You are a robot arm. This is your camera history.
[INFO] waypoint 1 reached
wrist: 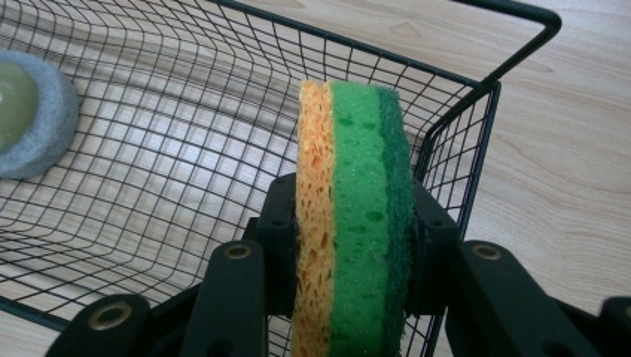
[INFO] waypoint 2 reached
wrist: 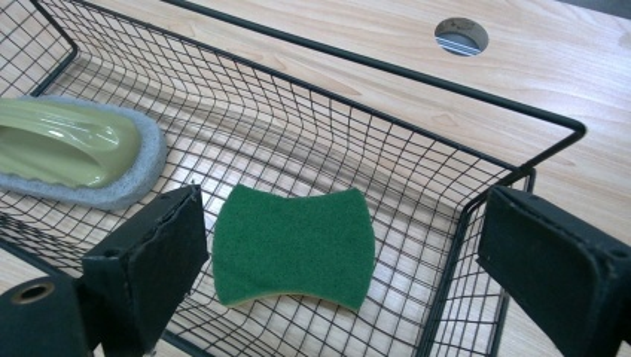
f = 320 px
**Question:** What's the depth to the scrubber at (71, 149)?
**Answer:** 218 millimetres

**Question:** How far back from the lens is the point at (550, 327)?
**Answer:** 69 millimetres

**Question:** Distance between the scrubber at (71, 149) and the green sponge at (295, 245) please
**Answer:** 167 millimetres

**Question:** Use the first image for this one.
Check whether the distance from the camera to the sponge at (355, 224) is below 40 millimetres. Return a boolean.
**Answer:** false

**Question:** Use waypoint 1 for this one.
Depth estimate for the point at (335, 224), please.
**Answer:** 75 millimetres

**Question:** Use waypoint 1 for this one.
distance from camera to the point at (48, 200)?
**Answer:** 202 millimetres

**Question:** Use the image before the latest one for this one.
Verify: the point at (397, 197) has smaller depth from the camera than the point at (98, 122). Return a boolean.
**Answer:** true

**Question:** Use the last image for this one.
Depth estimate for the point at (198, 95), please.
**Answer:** 276 millimetres

